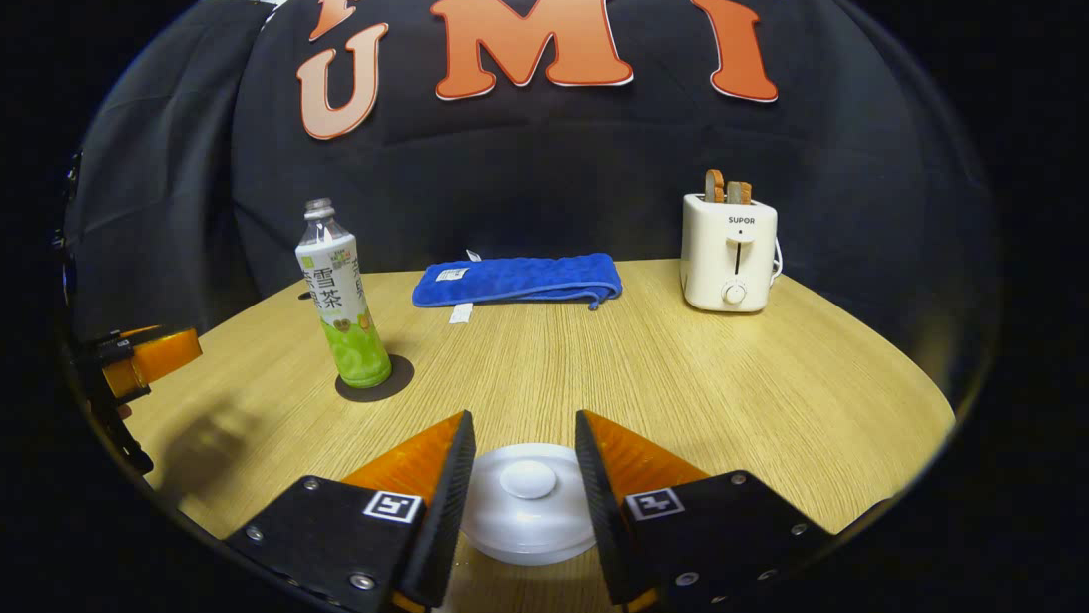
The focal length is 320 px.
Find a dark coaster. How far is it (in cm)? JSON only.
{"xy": [399, 376], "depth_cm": 35.5}
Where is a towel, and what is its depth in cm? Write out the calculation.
Position in the image: (517, 279)
Opposite edges: (419, 281), (621, 281)
Size in the image = 621 - 419 = 202 px
Real size ≈ 40.1 cm
Depth = focal length × real size / size in the image = 320 × 40.1 / 202 = 63.5 cm
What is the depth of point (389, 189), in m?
0.728
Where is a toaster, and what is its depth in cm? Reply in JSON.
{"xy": [729, 252], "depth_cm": 40.8}
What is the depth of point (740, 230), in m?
0.386
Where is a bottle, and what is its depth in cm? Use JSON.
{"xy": [339, 308], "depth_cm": 29.2}
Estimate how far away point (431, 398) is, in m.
0.316
